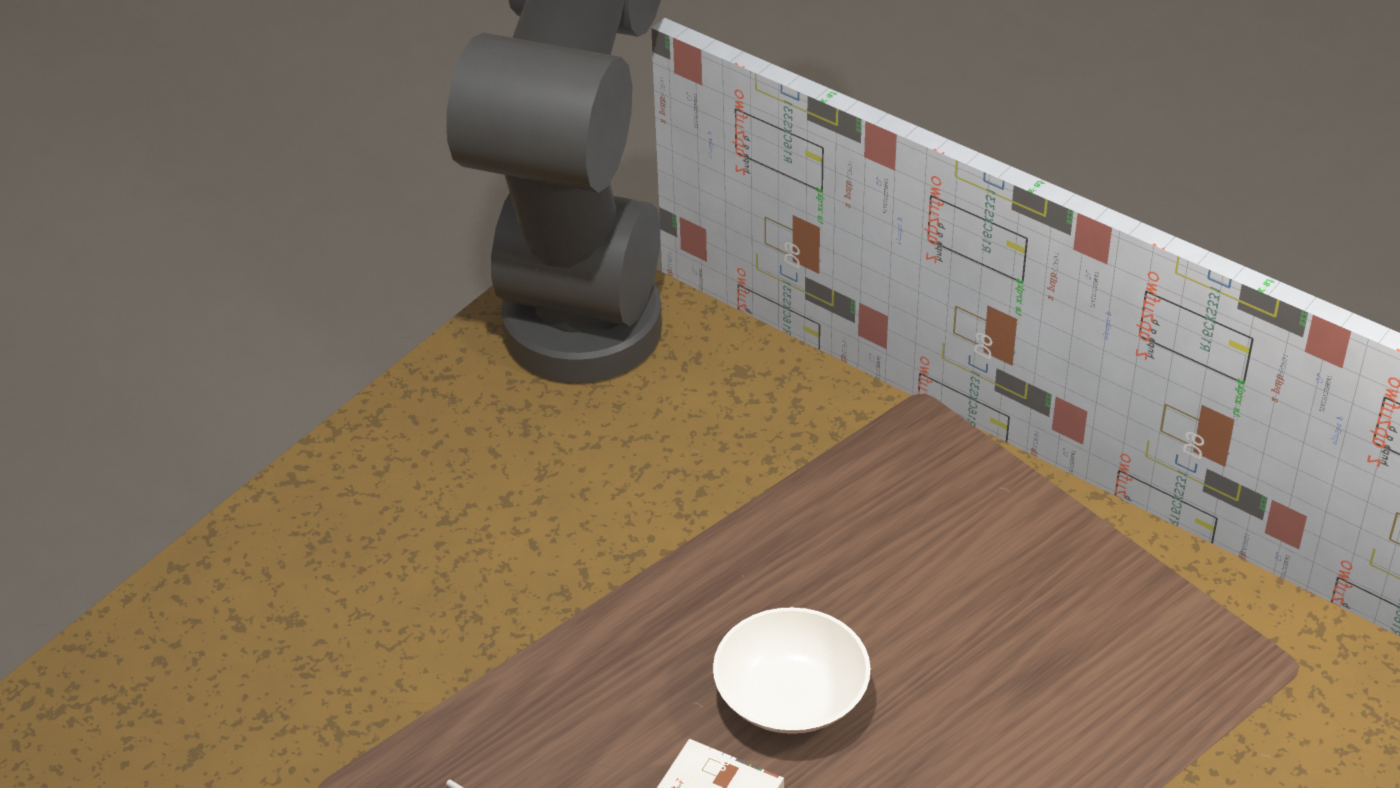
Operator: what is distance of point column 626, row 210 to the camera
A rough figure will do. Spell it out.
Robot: One hundred eighty-eight centimetres
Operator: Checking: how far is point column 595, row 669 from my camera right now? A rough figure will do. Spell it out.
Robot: One hundred seventy-two centimetres
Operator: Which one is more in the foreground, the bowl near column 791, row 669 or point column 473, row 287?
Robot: The bowl near column 791, row 669
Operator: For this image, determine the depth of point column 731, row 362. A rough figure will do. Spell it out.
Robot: One hundred ninety-six centimetres
